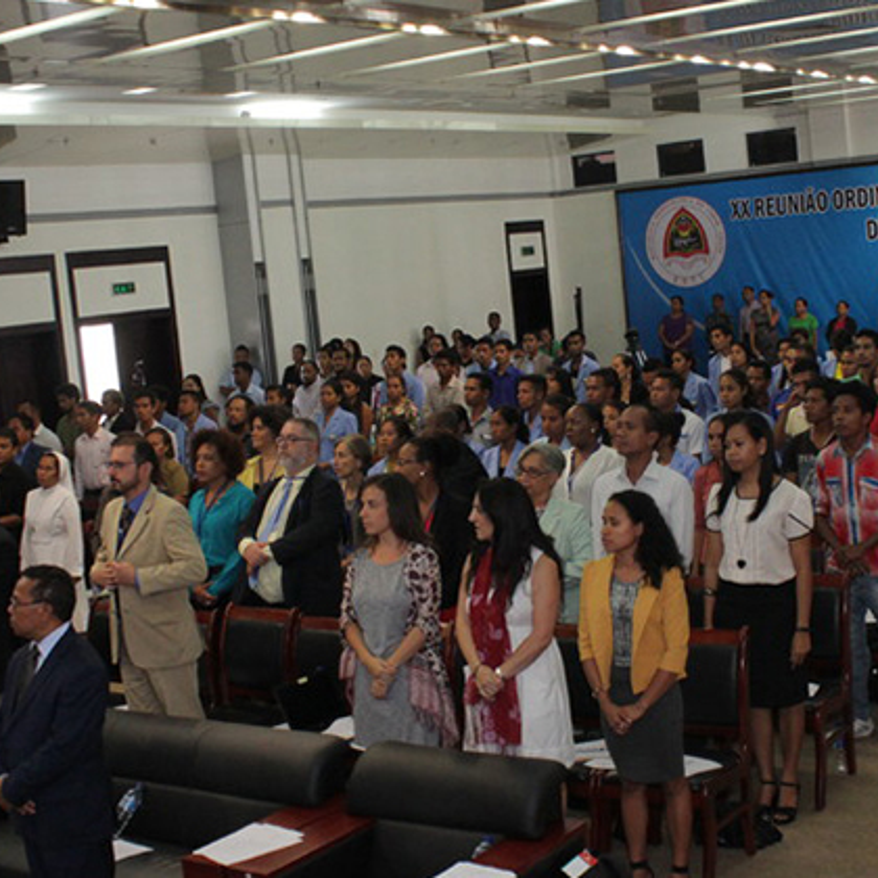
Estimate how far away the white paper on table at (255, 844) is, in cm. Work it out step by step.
Endpoints: (193, 854), (303, 835)
Physical size ≈ 32.3 cm
Apparent size = sqrt((303 - 193)^2 + (854 - 835)^2) = 112 px
Focal length ≈ 1550 px
Depth = focal length * physical size / apparent size = 1550 * 32.3 / 112 = 447.0 cm
